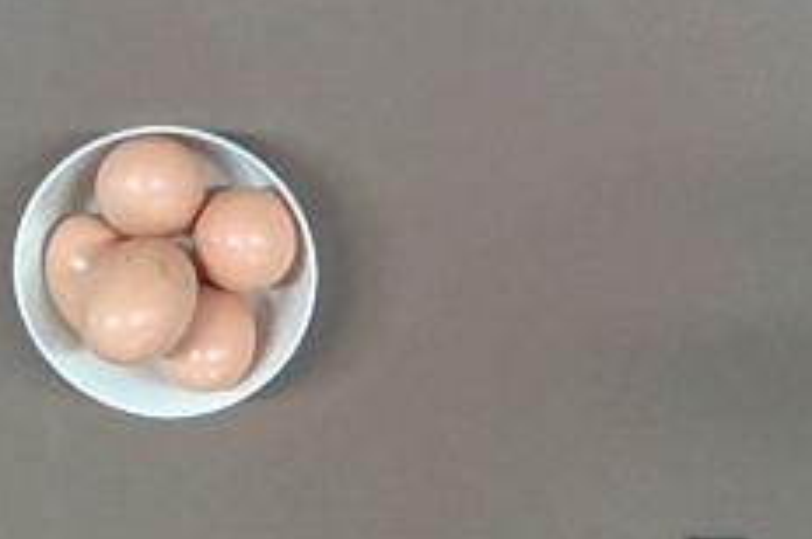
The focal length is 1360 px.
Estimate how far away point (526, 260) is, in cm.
57.9
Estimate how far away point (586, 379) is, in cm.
58.8
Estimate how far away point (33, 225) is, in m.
0.536
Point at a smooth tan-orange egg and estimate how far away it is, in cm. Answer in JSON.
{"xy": [211, 358], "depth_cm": 53.0}
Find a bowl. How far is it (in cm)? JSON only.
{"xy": [148, 393], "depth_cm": 55.1}
